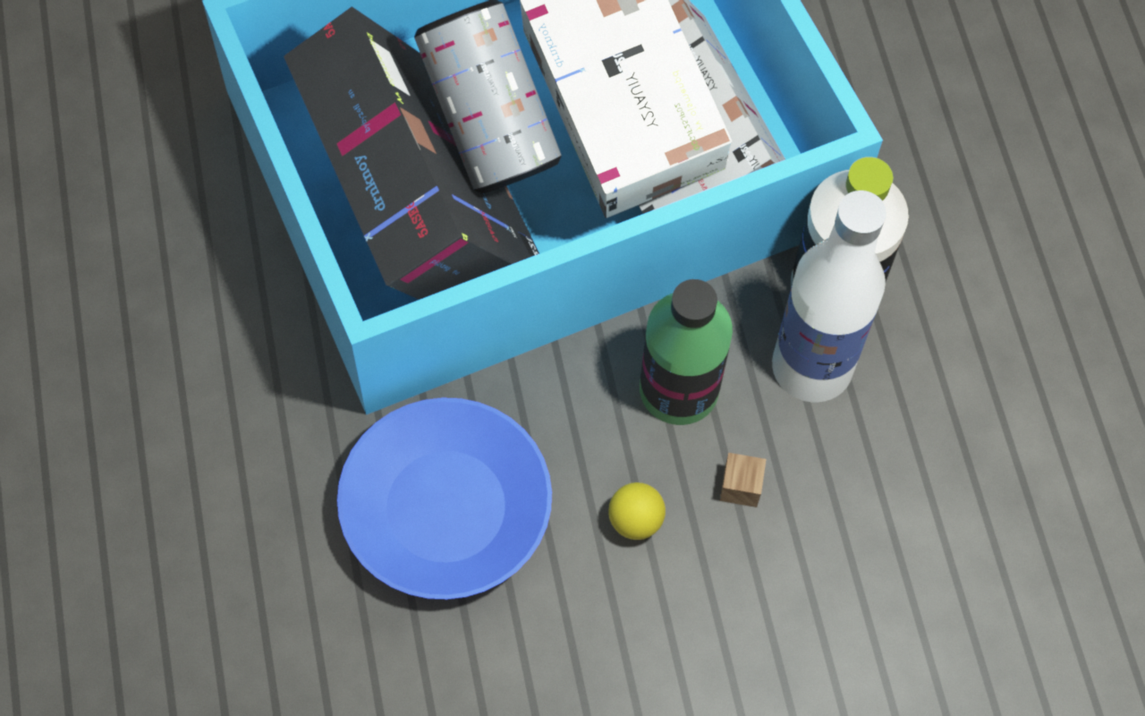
**Measure the straight-line distance from the box seen at [402, 160] to pixel [963, 277].
[1] 44 centimetres
[2] 71 centimetres**
1

**Camera distance of the bottle seen at [685, 353]?
[1] 72 centimetres
[2] 41 centimetres
[3] 127 centimetres**
3

**Distance of the bottle seen at [685, 353] relative to the ball seen at [637, 511]?
[1] 1 centimetre
[2] 6 centimetres
[3] 12 centimetres
[4] 3 centimetres**
3

**More than 300 centimetres between the camera and the box seen at [402, 160]?
[1] Yes
[2] No**
2

**Report the depth value at the ball seen at [637, 511].
[1] 130 centimetres
[2] 189 centimetres**
1

**Give the depth of the plate seen at [445, 498] relative to the camera.
[1] 64 centimetres
[2] 134 centimetres
[3] 31 centimetres
[4] 279 centimetres**
2

